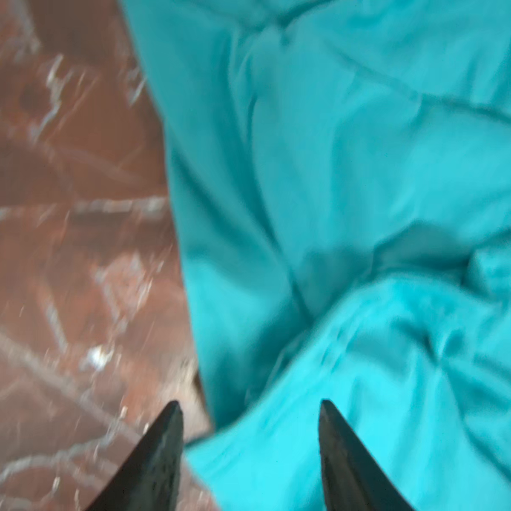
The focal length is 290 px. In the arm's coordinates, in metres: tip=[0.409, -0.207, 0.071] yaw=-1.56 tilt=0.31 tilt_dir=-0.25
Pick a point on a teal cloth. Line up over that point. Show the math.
Teal cloth: pixel (380, 187)
Where the gripper would land: (239, 349)
Gap right in the image ~ 0.069 m
Gap up in the image ~ 0.072 m
Image right, in the arm's axes = (cos(yaw), sin(yaw)) = (cos(-1.56), sin(-1.56)) = (0.011, -1.000)
Image up, in the arm's axes = (-sin(yaw), cos(yaw)) = (1.000, 0.011)
Move = gap right * image right + gap up * image up = 0.069 * (0.011, -1.000) + 0.072 * (1.000, 0.011) = (0.073, -0.068) m
Target = tip + move = (0.409, -0.207) + (0.073, -0.068) = (0.482, -0.275) m
Length of the move = sqrt(0.073**2 + (-0.068)**2) = 0.100 m
Lined up before the move (within 0.02 m)? 0.100 >= 0.02, so no
